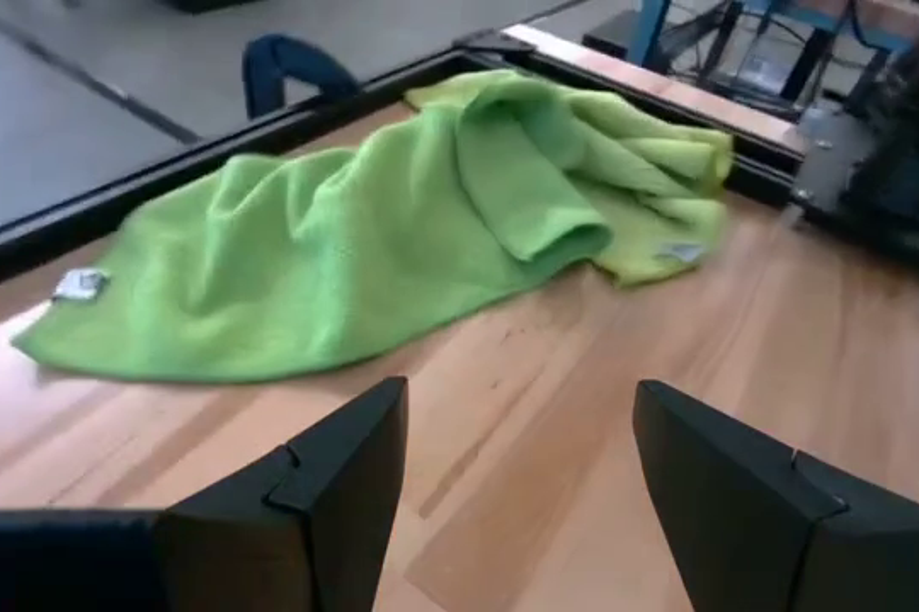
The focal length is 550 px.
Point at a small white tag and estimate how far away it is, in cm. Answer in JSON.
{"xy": [82, 281], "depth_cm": 23.7}
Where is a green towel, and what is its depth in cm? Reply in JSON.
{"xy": [302, 260], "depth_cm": 26.3}
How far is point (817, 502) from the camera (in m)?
0.062
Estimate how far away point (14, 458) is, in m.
0.184
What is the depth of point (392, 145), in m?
0.279
